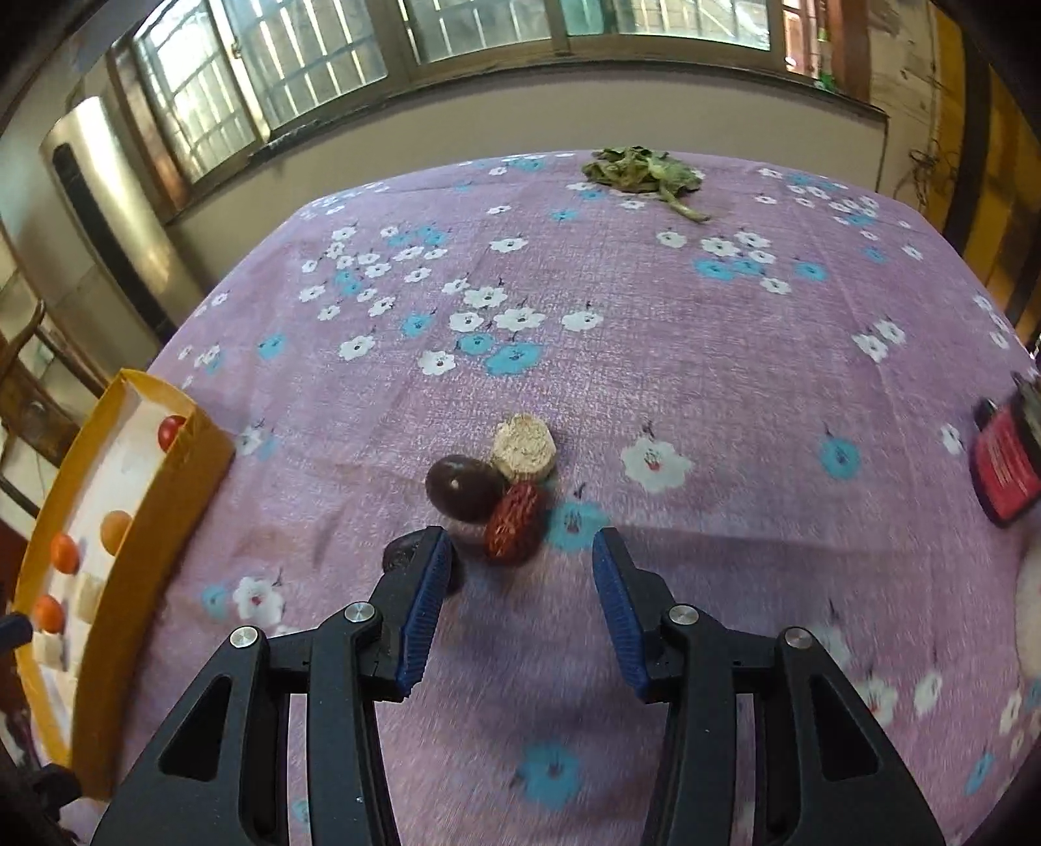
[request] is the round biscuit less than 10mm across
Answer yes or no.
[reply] No
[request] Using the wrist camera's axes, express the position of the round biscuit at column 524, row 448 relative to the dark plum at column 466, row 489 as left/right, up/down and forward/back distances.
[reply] Right by 20mm, up by 14mm, forward by 8mm
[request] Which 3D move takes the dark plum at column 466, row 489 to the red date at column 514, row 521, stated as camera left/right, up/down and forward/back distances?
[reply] Right by 16mm, down by 10mm, back by 7mm
